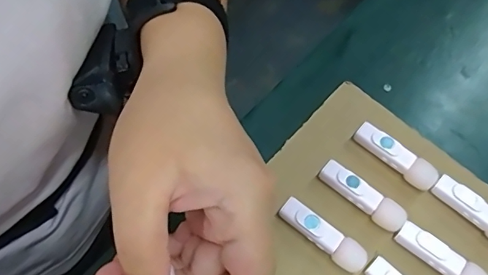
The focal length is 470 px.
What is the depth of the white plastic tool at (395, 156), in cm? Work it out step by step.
Edges: (357, 130), (434, 184)
Physical span parallel to the image plane ≈ 6.9 cm
Apparent span = √((434 - 357)² + (184 - 130)²) = 94 px
Distance from the camera = focal length × physical span / apparent span = 470 × 6.9 / 94 = 34.5 cm
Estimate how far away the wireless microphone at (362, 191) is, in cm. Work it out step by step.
Edges: (322, 168), (403, 225)
Physical span parallel to the image plane ≈ 7.0 cm
Apparent span = √((403 - 322)² + (225 - 168)²) = 99 px
Distance from the camera = focal length × physical span / apparent span = 470 × 7.0 / 99 = 33.2 cm
